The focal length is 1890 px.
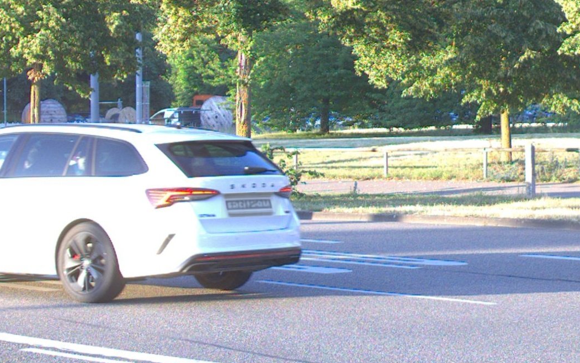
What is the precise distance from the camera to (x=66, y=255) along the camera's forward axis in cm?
1561

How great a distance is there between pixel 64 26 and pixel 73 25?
0.63 ft

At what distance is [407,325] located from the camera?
13857 mm

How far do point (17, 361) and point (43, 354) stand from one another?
0.95 feet

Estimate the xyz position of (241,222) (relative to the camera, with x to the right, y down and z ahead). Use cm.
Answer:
(-37, 32, 1462)

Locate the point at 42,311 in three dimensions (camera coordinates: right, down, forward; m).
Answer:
(-1.92, 1.00, 14.81)

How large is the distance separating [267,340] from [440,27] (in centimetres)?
2092

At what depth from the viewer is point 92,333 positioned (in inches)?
523

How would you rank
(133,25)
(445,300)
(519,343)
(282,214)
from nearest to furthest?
(519,343)
(282,214)
(445,300)
(133,25)

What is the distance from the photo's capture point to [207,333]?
13.4 m

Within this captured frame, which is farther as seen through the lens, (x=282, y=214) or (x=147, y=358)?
(x=282, y=214)

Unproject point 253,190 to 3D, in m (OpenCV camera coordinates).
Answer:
(-0.28, 0.07, 14.64)

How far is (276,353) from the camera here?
12.2 m

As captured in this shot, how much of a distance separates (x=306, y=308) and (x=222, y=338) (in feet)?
7.48

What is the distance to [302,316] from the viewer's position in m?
14.5

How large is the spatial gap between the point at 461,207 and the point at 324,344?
17525 mm

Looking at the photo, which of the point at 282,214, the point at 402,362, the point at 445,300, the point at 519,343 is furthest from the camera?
the point at 445,300

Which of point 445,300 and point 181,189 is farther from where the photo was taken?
point 445,300

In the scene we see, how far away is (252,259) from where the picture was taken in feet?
47.9

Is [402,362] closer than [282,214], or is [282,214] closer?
[402,362]

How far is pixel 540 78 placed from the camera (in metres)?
40.1

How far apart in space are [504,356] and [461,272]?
6.61 meters

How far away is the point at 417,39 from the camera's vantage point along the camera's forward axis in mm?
33119
